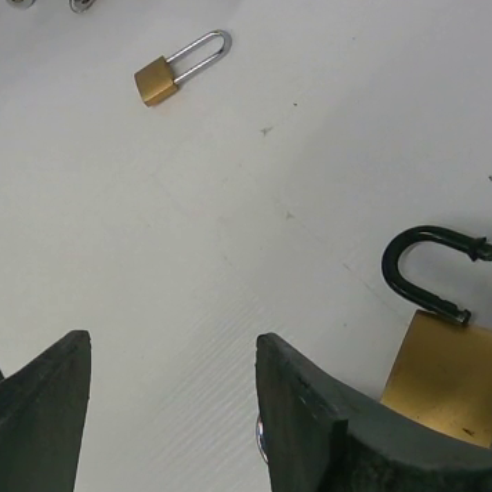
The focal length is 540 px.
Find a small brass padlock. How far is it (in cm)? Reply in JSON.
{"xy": [156, 79], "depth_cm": 38.8}
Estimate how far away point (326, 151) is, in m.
0.32
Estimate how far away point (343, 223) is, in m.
0.31
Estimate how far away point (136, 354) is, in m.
0.36
